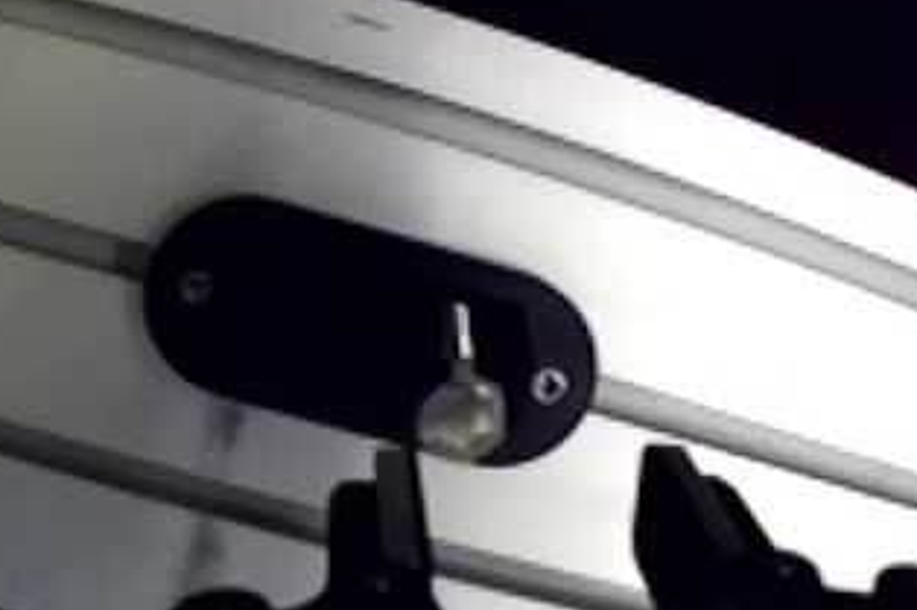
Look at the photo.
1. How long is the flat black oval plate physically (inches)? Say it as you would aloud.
four inches
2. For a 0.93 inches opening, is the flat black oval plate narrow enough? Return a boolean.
false
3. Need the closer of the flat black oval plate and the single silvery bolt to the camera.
the single silvery bolt
